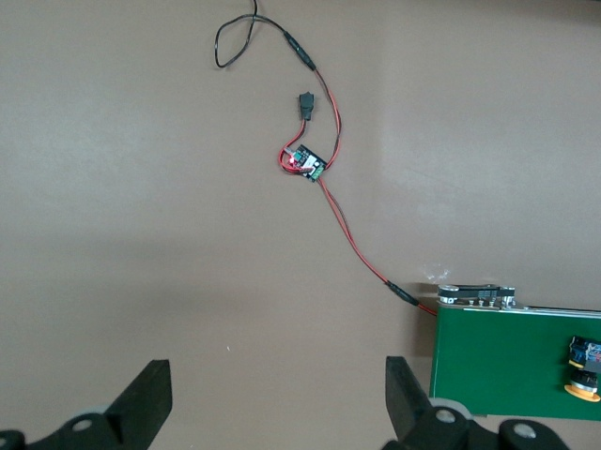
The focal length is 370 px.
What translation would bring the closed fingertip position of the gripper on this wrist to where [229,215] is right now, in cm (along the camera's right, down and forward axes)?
(-10.1, -8.3, 38.3)

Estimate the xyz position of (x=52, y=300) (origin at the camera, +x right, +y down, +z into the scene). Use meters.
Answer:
(-0.384, 0.109, 0.551)

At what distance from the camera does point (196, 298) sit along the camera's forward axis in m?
0.555

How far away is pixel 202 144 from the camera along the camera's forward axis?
53.8 cm

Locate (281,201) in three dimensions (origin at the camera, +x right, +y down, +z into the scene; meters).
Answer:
(-0.033, -0.042, 0.547)

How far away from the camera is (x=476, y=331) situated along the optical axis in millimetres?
498

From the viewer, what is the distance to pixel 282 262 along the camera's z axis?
0.554 meters

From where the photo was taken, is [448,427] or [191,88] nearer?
[448,427]

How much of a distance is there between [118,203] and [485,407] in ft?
1.987

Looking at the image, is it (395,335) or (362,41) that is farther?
(395,335)

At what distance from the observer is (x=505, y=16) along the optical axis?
0.532 metres

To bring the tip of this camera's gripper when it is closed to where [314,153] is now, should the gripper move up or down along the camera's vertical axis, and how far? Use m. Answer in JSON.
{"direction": "up", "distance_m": 0.175}

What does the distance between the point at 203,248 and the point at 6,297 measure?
0.310 metres

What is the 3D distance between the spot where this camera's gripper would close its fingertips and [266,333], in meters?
0.412

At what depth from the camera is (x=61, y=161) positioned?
21.10 inches

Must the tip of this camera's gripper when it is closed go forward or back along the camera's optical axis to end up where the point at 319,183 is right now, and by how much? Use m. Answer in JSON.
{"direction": "forward", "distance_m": 0.381}

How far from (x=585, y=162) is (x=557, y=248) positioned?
13.8cm

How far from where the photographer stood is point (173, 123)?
0.535m

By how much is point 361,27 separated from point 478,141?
24.3cm

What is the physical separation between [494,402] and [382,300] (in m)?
0.204

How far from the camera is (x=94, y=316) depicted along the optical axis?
55.4 cm

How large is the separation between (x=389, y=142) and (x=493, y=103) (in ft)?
0.550

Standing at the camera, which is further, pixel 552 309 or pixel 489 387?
pixel 552 309

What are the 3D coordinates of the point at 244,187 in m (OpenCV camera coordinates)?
(-0.088, -0.061, 0.544)

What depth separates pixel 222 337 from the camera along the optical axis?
56.1 centimetres

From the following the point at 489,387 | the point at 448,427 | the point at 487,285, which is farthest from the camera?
the point at 487,285

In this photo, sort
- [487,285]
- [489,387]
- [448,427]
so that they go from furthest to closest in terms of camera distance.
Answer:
[487,285]
[489,387]
[448,427]
